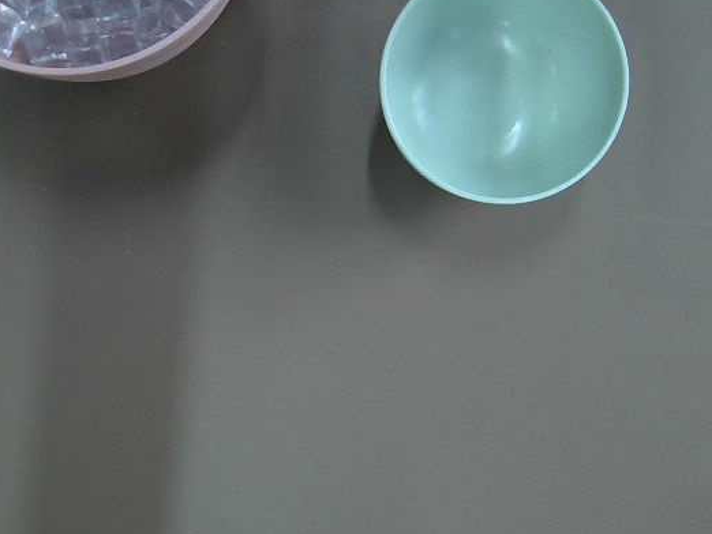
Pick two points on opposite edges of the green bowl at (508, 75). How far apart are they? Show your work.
Actual size ≈ 13.5 cm
Edge pixels: (381, 79), (628, 79)
Apparent size = 628 − 381 = 247 px
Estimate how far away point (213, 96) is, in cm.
40.3
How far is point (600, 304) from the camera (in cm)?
40.2
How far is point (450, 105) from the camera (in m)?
0.396
